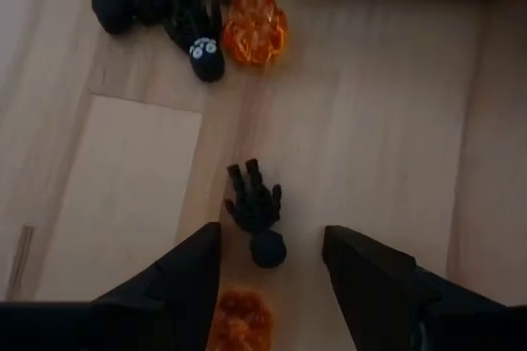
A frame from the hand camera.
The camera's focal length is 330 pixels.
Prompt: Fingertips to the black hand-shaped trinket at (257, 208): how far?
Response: The straight-line distance between the gripper tips and the black hand-shaped trinket at (257, 208) is 0.6 in.

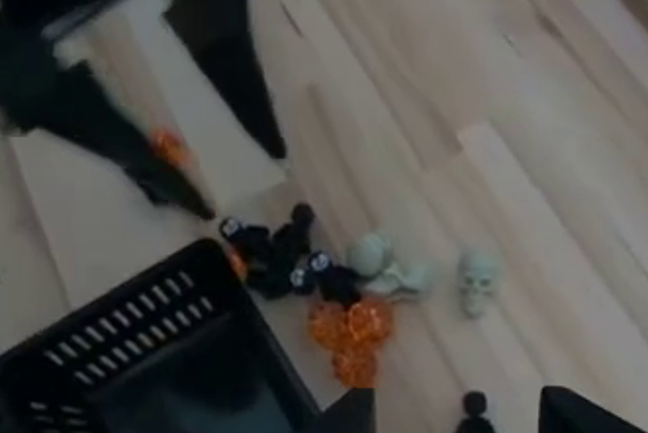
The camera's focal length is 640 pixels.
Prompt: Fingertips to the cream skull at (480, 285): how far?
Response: The straight-line distance between the gripper tips and the cream skull at (480, 285) is 8.6 in.

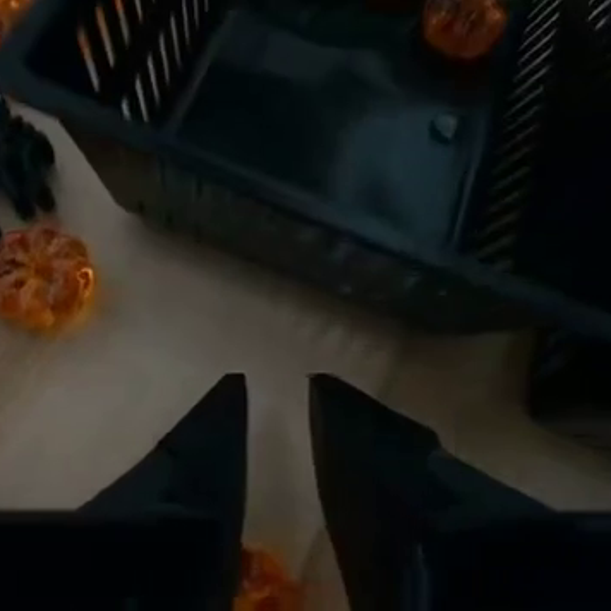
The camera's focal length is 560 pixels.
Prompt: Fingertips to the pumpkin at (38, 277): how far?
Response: The straight-line distance between the gripper tips and the pumpkin at (38, 277) is 2.4 in.

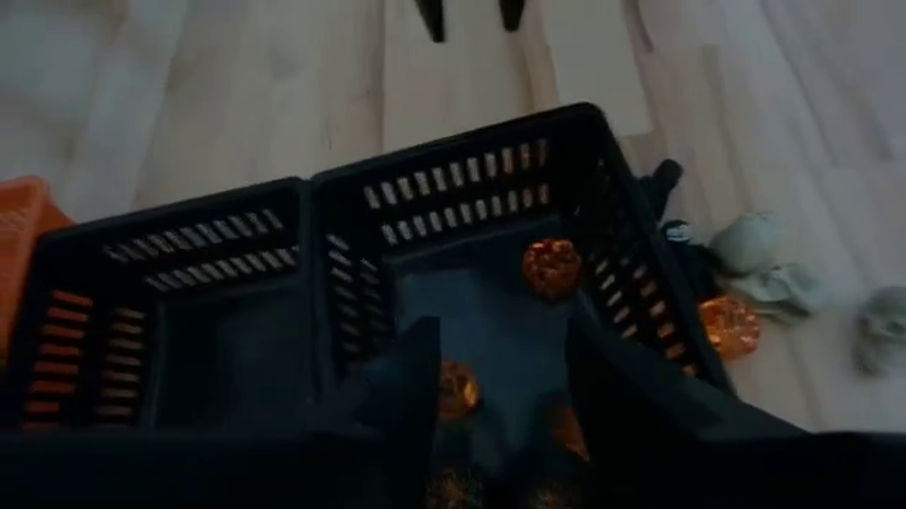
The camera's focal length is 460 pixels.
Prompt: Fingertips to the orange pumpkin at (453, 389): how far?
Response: The straight-line distance between the gripper tips and the orange pumpkin at (453, 389) is 3.0 in.

